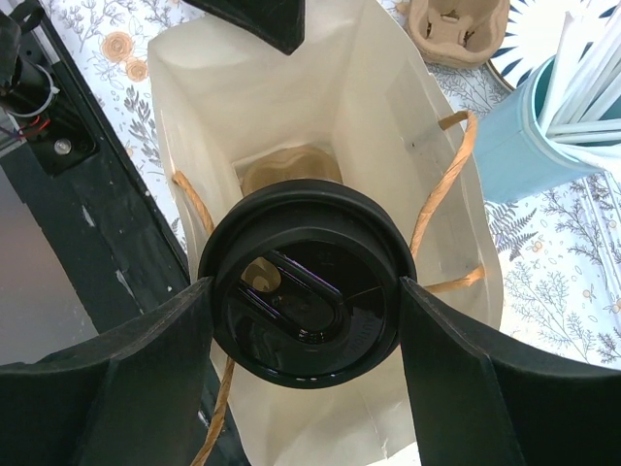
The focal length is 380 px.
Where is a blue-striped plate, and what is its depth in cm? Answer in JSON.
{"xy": [536, 19], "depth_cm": 46.2}
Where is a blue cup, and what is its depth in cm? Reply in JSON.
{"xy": [518, 164], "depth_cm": 34.5}
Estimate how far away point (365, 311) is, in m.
0.141
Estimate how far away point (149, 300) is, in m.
0.441
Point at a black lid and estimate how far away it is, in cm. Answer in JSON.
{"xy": [315, 329], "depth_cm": 14.7}
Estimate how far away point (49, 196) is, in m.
0.452
